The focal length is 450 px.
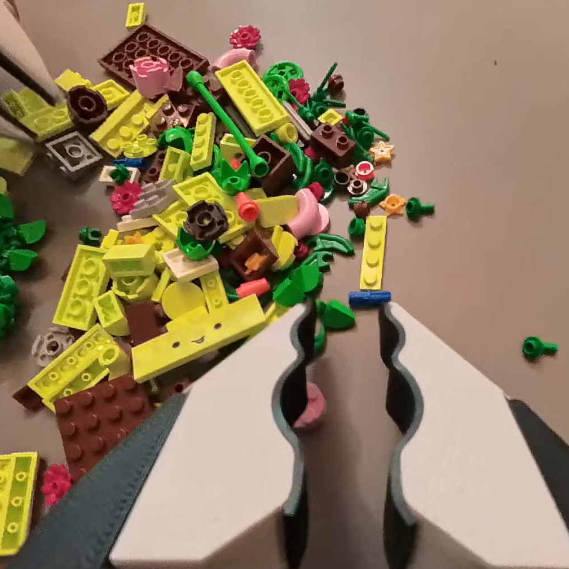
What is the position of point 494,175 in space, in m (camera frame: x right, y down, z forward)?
(0.086, -0.043, 0.180)

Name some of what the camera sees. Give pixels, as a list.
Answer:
- small blue pin [369,297]

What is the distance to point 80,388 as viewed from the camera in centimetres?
17.5

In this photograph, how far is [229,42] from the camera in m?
0.251

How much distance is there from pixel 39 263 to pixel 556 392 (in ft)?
0.691

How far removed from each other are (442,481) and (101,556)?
5.2 cm

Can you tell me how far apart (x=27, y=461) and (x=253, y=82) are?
0.586ft

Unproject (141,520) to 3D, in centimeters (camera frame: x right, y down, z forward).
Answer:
(-2.1, 3.6, 6.8)

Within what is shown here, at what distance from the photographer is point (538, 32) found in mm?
209

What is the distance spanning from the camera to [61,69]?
0.269 m

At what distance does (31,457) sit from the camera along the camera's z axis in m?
0.164

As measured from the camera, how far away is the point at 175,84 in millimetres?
220

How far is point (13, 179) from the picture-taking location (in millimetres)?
240

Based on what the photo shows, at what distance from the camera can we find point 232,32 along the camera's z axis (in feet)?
0.831
